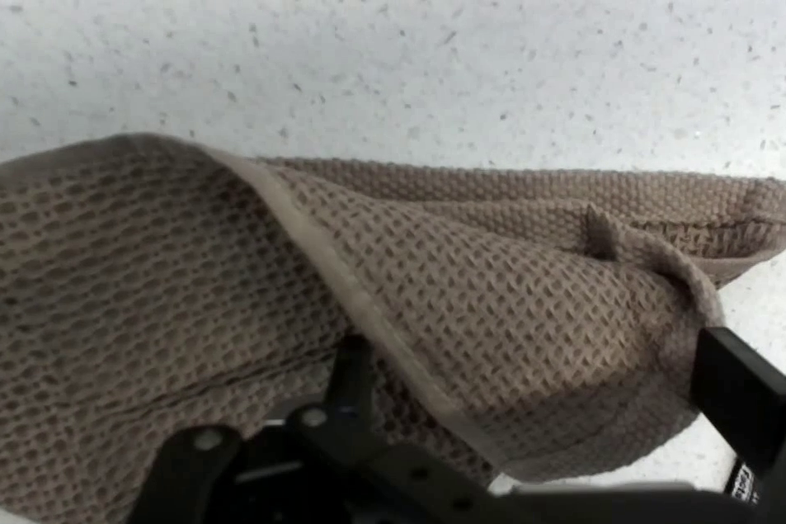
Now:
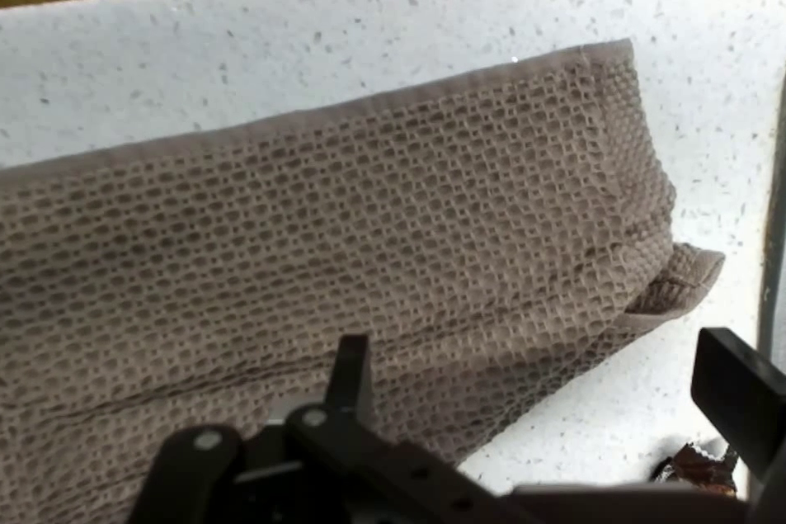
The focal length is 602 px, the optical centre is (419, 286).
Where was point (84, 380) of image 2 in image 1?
[137, 373]
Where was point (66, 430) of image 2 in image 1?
[124, 427]
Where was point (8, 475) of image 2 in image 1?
[70, 479]
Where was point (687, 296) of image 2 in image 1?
[777, 234]
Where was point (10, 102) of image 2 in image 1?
[38, 88]
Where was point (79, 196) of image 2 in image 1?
[111, 181]
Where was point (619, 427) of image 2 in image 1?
hidden
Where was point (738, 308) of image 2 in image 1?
out of view
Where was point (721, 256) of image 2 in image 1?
out of view
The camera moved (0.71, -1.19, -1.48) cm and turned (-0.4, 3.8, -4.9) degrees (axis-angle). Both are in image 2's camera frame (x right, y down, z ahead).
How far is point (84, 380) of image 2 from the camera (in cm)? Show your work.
In image 1: (137, 373)
Lens distortion: small
Corrected for the turn = (137, 373) rotated by (0.4, -3.8, 4.9) degrees = (80, 345)
Shift in y = 345 - 380 = -35 px
Pixels from centre = 345 - 286 = 59 px
Depth = (focal length * move down - pixels from centre * move ahead) / shift = (602 * (-1.19) - 59 * (-1.48)) / (-35) = (-716.38 - (-87.32)) / (-35) = -629.06 / (-35) = 18.0 cm
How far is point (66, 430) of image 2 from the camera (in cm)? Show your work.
In image 1: (124, 427)
Lens distortion: small
Corrected for the turn = (124, 427) rotated by (0.4, -3.8, 4.9) degrees = (62, 399)
Shift in y = 399 - 430 = -31 px
Pixels from centre = 399 - 286 = 113 px
Depth = (focal length * move down - pixels from centre * move ahead) / shift = (602 * (-1.19) - 113 * (-1.48)) / (-31) = (-716.38 - (-167.24)) / (-31) = -549.14 / (-31) = 17.7 cm
